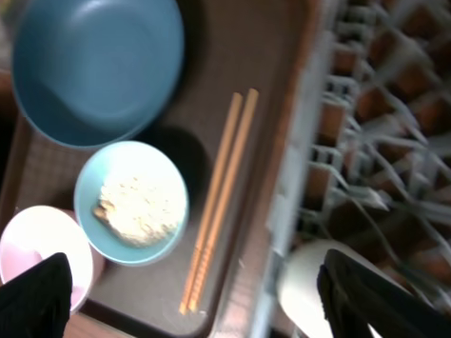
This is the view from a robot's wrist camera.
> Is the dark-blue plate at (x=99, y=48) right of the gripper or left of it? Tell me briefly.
My answer: left.
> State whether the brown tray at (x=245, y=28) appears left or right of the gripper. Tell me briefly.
I'm going with right.
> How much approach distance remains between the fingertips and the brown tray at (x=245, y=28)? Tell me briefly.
About 28.3 centimetres.
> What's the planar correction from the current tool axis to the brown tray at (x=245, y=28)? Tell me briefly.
You'd move 5.6 centimetres to the right and 6.8 centimetres up.
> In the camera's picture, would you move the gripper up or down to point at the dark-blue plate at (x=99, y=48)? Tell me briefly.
In the picture, up.
